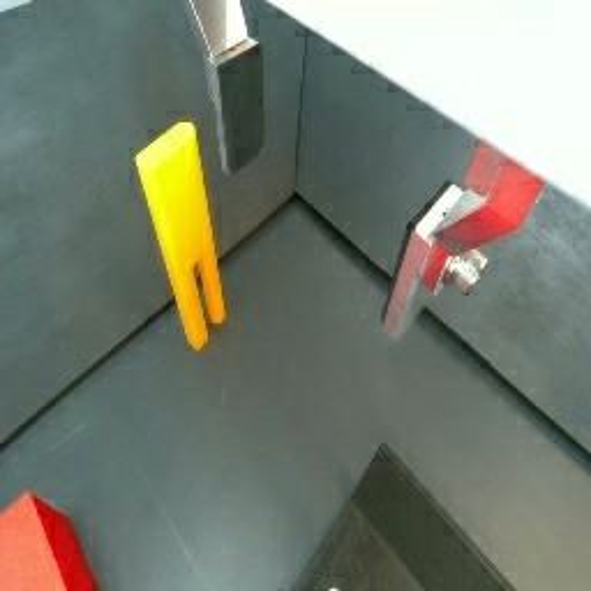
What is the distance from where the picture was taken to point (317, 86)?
398 mm

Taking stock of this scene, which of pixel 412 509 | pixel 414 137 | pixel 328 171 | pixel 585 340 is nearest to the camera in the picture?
pixel 412 509

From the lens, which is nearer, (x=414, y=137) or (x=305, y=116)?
(x=414, y=137)

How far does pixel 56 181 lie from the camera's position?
0.289 metres

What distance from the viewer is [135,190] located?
320 millimetres

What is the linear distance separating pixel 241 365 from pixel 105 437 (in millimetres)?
116

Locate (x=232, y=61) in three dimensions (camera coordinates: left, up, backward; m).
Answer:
(0.018, 0.055, -0.112)

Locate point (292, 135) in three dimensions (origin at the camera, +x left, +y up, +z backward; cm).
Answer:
(-0.4, 13.6, -40.2)

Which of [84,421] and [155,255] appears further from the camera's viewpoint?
[155,255]

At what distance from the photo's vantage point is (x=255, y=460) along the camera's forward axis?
0.279 meters

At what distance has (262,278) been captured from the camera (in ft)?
1.193

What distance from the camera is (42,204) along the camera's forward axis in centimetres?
28.5

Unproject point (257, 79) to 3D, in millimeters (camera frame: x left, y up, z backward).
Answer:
(10, 54, -119)

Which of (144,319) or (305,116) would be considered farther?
(305,116)

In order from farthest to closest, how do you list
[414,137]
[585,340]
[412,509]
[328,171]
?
1. [328,171]
2. [414,137]
3. [585,340]
4. [412,509]

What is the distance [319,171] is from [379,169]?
2.66 inches

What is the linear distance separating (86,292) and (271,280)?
165 millimetres

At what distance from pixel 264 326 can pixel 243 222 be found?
3.60 inches

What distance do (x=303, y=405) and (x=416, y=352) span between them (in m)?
0.110

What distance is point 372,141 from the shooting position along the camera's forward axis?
14.31 inches

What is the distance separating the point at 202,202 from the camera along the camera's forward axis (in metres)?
0.251

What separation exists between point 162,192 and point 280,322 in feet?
0.502

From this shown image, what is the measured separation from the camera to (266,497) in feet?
0.874
